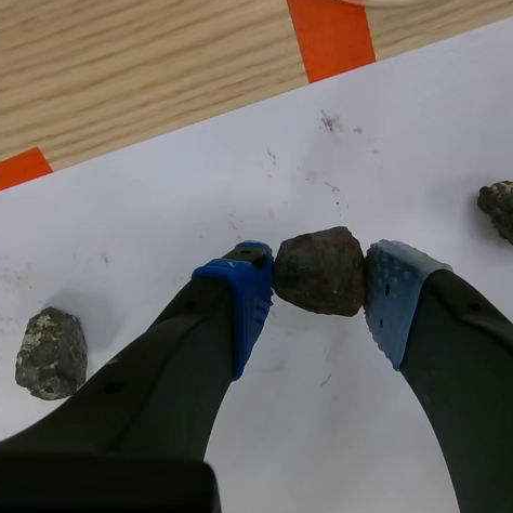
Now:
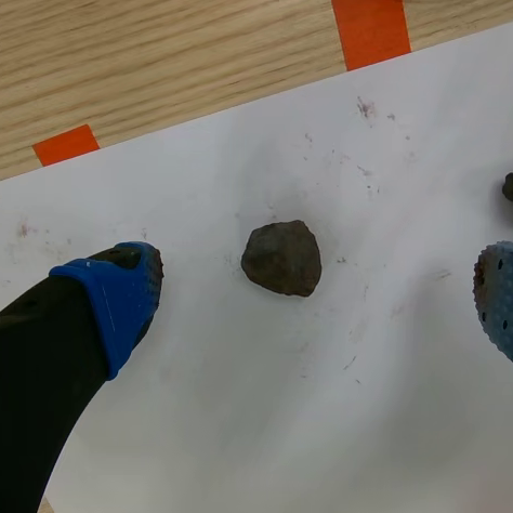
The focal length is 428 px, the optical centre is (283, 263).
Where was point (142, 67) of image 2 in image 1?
[91, 86]
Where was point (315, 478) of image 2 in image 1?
[296, 495]
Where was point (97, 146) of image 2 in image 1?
[50, 169]
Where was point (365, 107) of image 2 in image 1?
[329, 121]
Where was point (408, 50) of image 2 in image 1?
[373, 59]
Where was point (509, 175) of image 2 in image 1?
[483, 189]
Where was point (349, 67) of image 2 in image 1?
[310, 79]
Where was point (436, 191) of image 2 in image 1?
[408, 205]
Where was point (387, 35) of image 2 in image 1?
[350, 44]
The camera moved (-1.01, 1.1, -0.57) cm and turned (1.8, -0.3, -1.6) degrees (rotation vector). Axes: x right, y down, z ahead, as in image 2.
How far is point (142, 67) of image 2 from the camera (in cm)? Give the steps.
Same point in image 1: (91, 86)
Lens distortion: small
With the camera's turn undone = (91, 86) rotated by (-1.8, 0.3, 1.6) degrees = (101, 97)
Parallax in x = 101 - 142 = -41 px
Pixels from centre = 101 - 283 = -182 px
Depth = (focal length · move right - pixels from centre · move ahead) / parallax = (428 · (-1.01) - (-182) · (-0.57)) / (-41) = (-432.28 - 103.74) / (-41) = -536.02 / (-41) = 13.1 cm
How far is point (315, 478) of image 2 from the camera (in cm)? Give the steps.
Same point in image 1: (296, 495)
Lens distortion: small
With the camera's turn undone = (296, 495) rotated by (-1.8, 0.3, 1.6) degrees = (292, 513)
Parallax in y = 513 - 478 = 35 px
Pixels from centre = 513 - 263 = 250 px
Depth = (focal length · move down - pixels from centre · move ahead) / parallax = (428 · 1.1 - 250 · (-0.57)) / 35 = (470.8 - (-142.5)) / 35 = 613.3 / 35 = 17.5 cm
